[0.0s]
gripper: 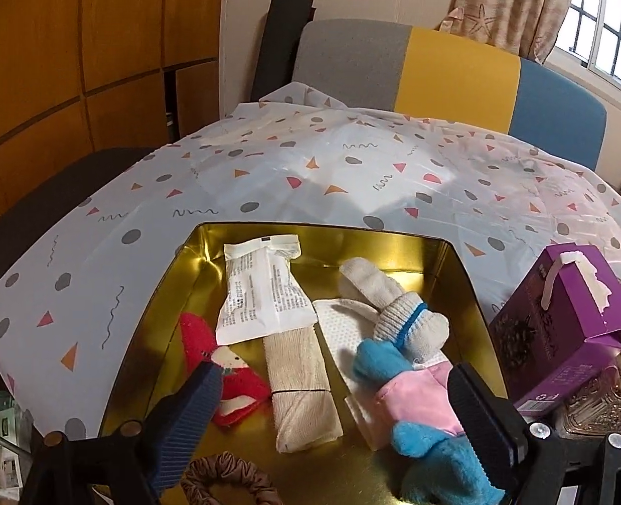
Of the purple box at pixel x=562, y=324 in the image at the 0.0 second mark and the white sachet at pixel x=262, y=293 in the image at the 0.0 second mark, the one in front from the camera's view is the purple box.
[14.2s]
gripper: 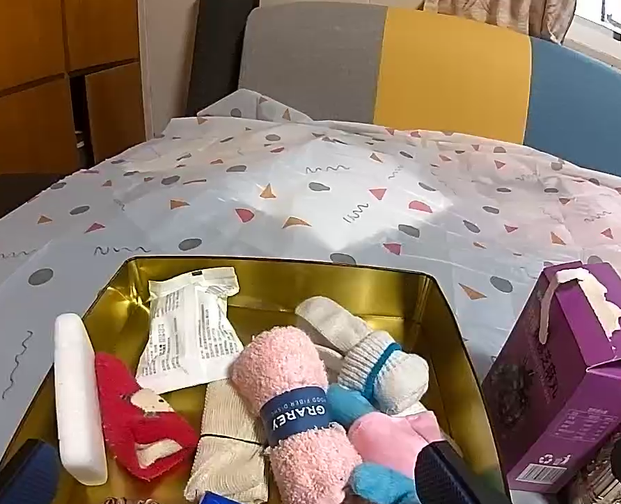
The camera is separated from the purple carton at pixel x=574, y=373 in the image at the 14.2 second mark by 20.4 cm.
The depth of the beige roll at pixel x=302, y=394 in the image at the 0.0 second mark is 20.5 cm.
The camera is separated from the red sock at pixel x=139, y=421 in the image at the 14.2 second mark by 22.1 cm.
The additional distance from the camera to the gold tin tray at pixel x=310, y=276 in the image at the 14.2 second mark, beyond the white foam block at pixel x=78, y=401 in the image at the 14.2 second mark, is 18.2 cm.
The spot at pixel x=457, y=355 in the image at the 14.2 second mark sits 30.2 cm from the camera.
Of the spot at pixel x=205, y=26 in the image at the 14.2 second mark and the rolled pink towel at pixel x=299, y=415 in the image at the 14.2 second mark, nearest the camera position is the rolled pink towel at pixel x=299, y=415 in the image at the 14.2 second mark.
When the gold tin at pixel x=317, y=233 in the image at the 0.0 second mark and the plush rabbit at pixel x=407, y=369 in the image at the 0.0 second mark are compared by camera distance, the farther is the gold tin.
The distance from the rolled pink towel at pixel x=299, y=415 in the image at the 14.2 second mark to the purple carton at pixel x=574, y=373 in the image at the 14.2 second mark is 16.3 cm.
